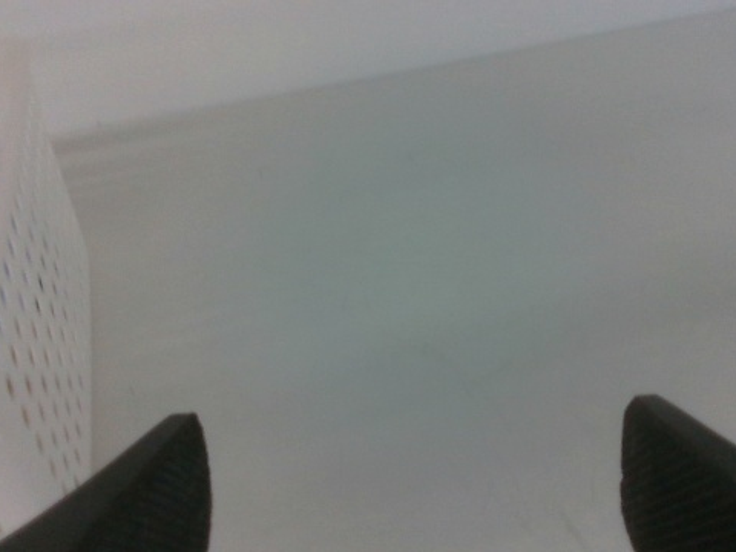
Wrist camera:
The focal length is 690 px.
> What's the depth of the dustbin at 40,338 in this frame in cm? No need to be exact.
29
> So how far away from us is pixel 25,474 in this picture in cm? No need to be exact.
25
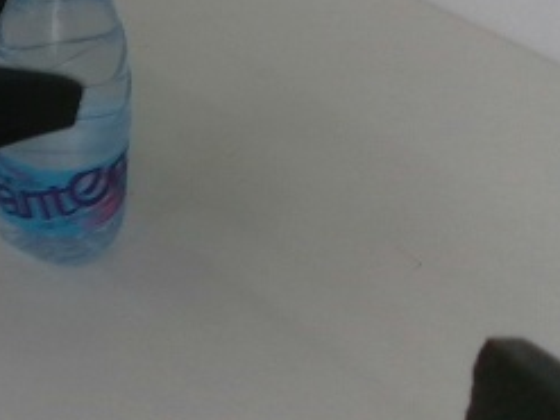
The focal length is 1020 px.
> What's the depth of pixel 284,373 in this frame in cm? No need to be exact.
45
> So how far away from us is pixel 332,17 in this picture in cm? No need to be exact.
66
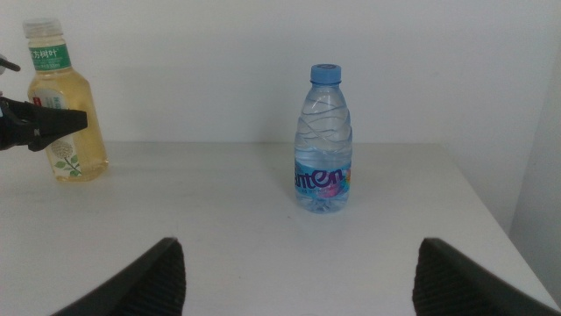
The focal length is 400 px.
> What's the depth of the tea bottle at 77,90 in this frame in cm? No need to be exact.
48
> So how far away from us is pixel 161,275 in this picture in cm? No need to be exact.
10
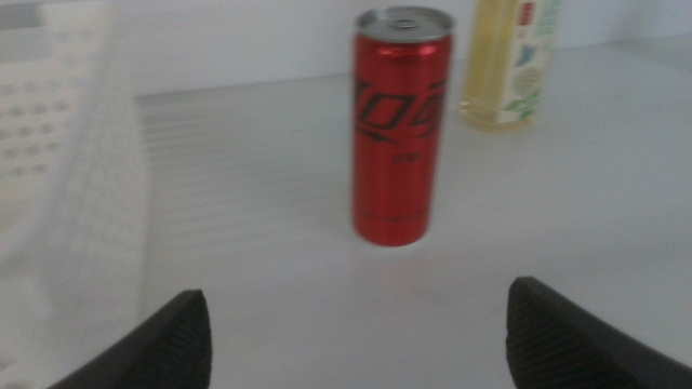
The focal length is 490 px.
> What's the depth of the upright red can at 400,124 in this frame in cm? No need to be exact.
27
> So how far away from us is pixel 490,372 in this picture in cm? No need to be exact.
25
